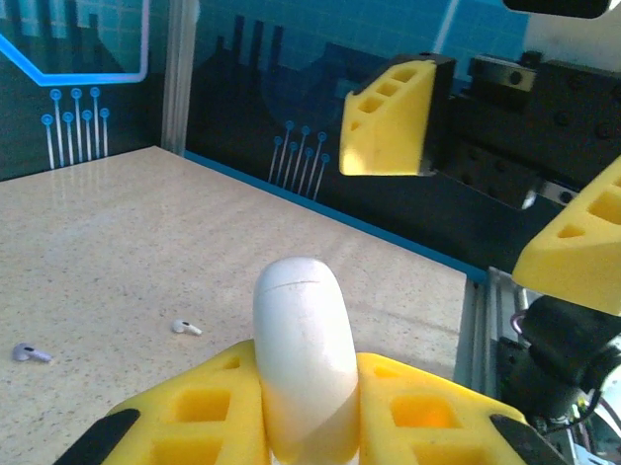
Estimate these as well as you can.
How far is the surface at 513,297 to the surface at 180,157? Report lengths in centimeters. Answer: 70.8 centimetres
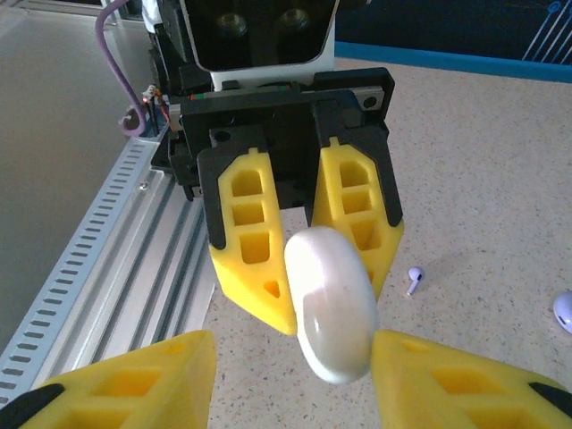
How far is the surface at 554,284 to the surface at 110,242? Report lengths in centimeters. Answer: 49.5 centimetres
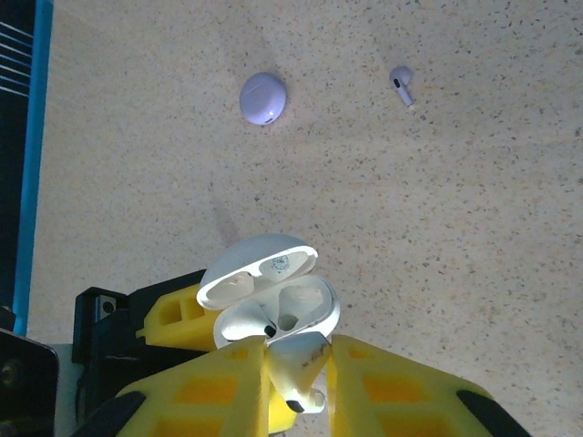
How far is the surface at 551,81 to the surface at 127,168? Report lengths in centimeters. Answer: 45.3 centimetres
